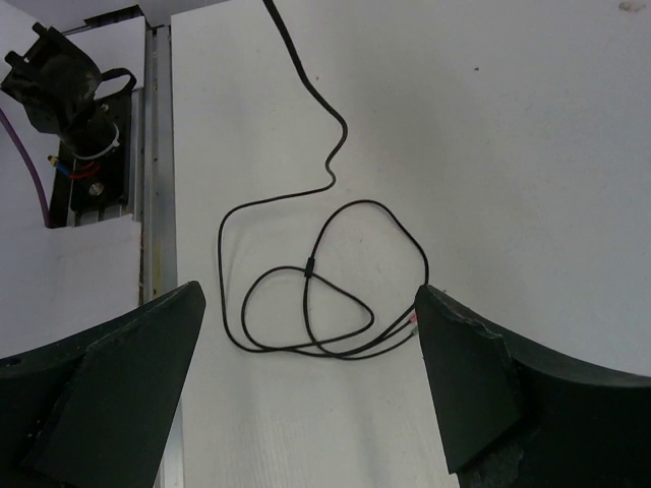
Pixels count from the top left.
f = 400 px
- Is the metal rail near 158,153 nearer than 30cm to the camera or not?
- no
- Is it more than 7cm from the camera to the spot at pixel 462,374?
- yes
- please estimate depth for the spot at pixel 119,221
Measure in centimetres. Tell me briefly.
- About 47.4cm from the camera.
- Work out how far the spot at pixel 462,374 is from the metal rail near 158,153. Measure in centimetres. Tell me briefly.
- Somewhere around 52.2cm.
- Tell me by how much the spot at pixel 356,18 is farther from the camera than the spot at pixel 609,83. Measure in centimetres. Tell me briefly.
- 12.3cm farther.
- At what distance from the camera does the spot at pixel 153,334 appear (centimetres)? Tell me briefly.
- Roughly 10.7cm from the viewpoint.
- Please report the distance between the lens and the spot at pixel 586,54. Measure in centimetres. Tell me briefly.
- 50.8cm.
